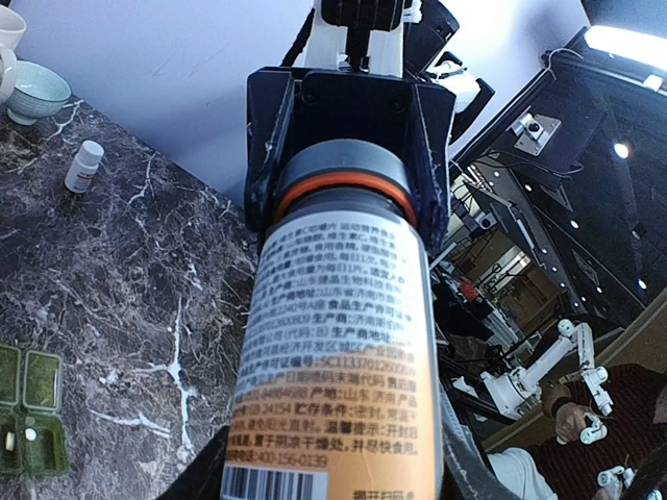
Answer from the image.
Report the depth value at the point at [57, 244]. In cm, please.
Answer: approximately 28.7 cm
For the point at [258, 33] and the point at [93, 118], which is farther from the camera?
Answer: the point at [258, 33]
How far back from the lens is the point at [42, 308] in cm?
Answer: approximately 23.2 cm
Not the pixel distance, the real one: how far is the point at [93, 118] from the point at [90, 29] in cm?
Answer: approximately 20.3 cm
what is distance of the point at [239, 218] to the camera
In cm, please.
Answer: approximately 63.6 cm
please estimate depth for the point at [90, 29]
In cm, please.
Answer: approximately 48.2 cm
